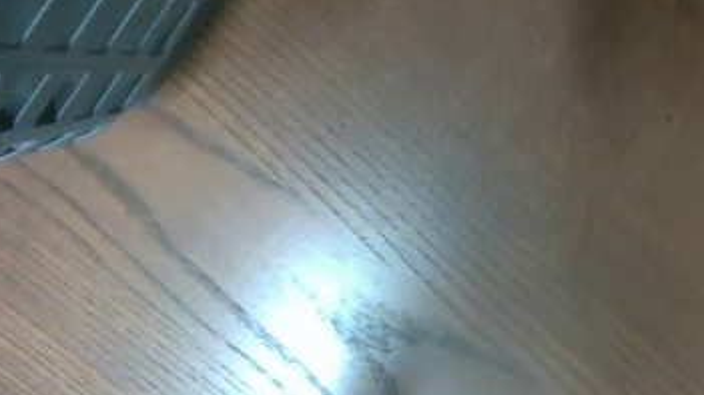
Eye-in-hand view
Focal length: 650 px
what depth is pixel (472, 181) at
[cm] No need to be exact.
31 cm
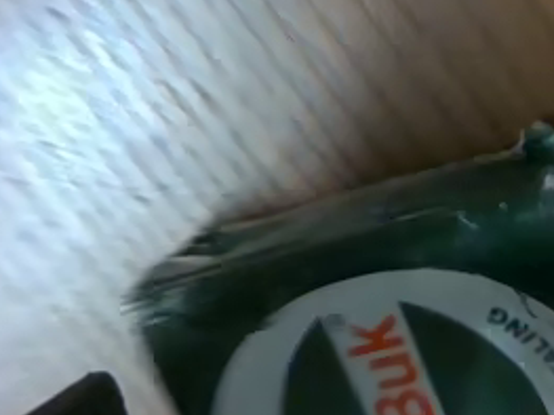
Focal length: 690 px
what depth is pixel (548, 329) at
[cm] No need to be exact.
8 cm
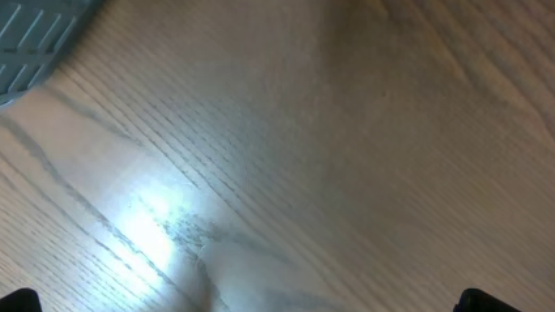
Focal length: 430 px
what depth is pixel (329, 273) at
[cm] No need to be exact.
33 cm
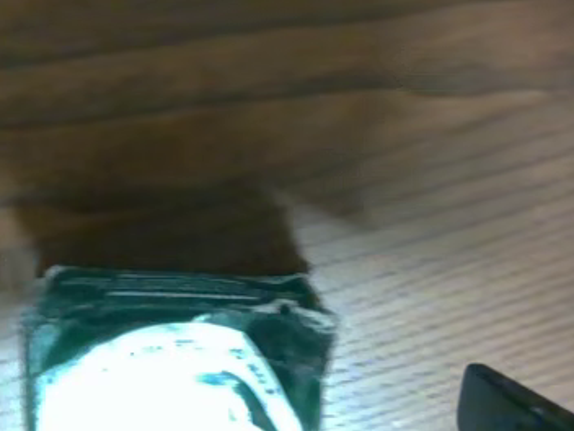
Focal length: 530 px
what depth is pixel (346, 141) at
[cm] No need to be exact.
13 cm
